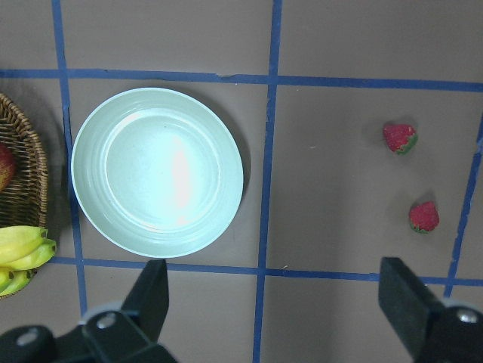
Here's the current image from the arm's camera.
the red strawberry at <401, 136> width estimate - 0.030 m
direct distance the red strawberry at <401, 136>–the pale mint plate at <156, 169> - 0.275 m
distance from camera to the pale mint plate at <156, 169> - 0.415 m
